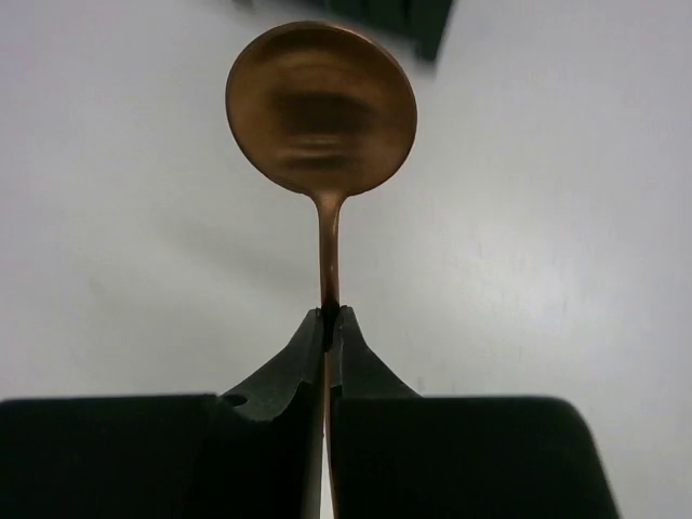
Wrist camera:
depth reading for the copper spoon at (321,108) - 117 millimeters.
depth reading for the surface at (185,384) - 318 millimeters.
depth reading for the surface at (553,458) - 30 millimeters.
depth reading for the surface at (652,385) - 305 millimeters.
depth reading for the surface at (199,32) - 332 millimeters.
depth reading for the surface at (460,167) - 319 millimeters.
